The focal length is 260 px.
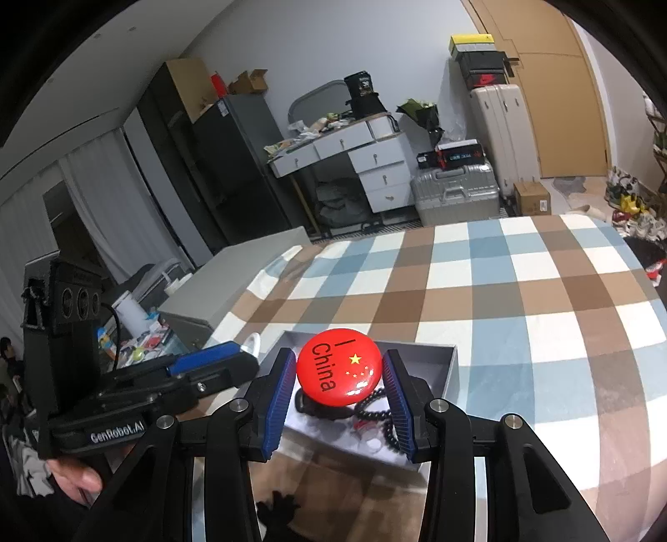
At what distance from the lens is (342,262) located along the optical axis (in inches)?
19.77

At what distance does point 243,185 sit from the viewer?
1.913m

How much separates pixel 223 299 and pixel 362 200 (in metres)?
1.572

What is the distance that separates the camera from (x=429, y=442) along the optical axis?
0.064m

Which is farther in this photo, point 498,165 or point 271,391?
point 498,165

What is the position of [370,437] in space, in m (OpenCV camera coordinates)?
(0.027, 0.130, 0.199)

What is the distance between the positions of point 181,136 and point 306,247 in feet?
7.775

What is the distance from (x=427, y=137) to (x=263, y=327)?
1794 mm

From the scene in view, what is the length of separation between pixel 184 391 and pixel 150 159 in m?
3.275

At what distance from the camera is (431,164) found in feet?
4.113

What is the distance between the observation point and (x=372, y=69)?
4.523 ft

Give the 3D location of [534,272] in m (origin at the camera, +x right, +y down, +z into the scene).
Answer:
(0.256, -0.023, 0.267)

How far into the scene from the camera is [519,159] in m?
1.058

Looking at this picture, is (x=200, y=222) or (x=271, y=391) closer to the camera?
(x=271, y=391)

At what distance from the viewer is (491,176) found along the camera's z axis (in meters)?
1.043

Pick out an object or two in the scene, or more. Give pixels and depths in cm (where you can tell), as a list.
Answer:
- black bead bracelet (377,395)
- box (450,367): 15.9 cm

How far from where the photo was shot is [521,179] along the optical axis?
112.0cm

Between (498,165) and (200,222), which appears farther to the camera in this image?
(200,222)
